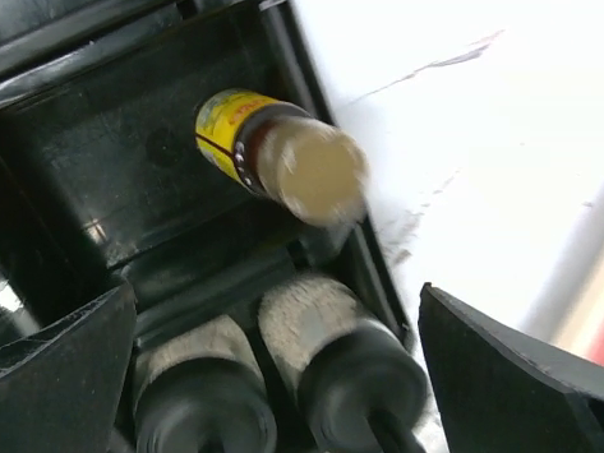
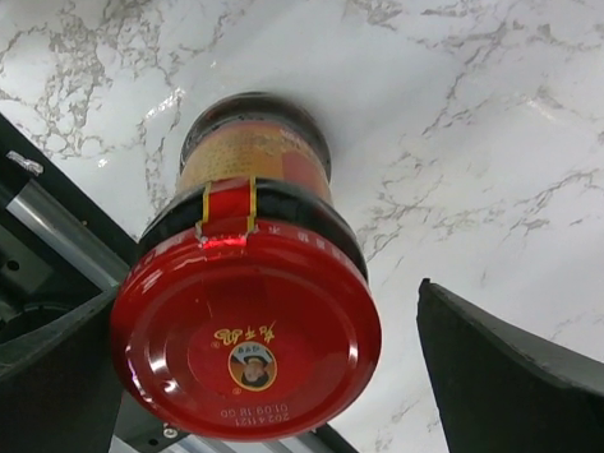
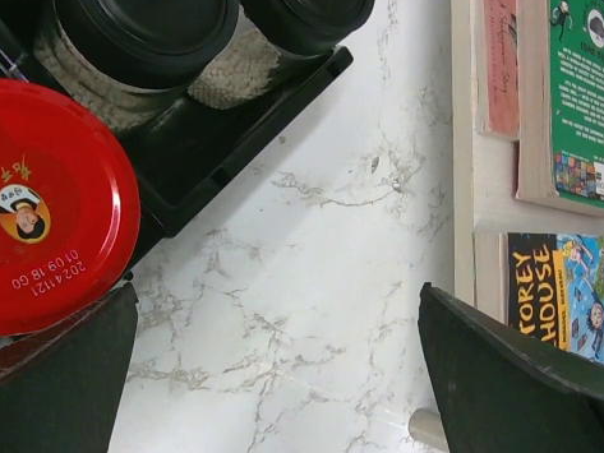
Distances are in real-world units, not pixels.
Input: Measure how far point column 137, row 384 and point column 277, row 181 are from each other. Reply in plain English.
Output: Point column 137, row 384 and point column 277, row 181 sit about 5.9in from each other.
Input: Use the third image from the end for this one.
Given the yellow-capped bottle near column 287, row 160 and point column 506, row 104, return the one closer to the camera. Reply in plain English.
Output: Looking at the yellow-capped bottle near column 287, row 160 and point column 506, row 104, what sits nearer the lens is the yellow-capped bottle near column 287, row 160.
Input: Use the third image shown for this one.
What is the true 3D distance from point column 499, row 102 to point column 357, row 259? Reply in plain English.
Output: Measured point to point, point column 499, row 102 and point column 357, row 259 are 5.7in apart.
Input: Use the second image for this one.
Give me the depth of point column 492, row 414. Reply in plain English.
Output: Along the camera's viewing axis, point column 492, row 414 is 3.9in out.
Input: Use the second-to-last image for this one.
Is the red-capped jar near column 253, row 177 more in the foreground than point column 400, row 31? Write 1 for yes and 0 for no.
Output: 1
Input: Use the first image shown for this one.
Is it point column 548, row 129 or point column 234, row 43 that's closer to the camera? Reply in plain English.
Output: Comparing point column 548, row 129 and point column 234, row 43, the smaller distance from the camera belongs to point column 234, row 43.
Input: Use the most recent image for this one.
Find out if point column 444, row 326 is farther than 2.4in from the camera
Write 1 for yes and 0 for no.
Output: 1
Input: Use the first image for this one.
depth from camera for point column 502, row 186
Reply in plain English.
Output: Point column 502, row 186 sits 13.9in from the camera.
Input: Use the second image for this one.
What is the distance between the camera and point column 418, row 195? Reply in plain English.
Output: The depth of point column 418, row 195 is 10.0in.
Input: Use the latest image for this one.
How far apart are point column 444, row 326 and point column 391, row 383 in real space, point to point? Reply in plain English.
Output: distance from point column 444, row 326 to point column 391, row 383 is roughly 10.3in
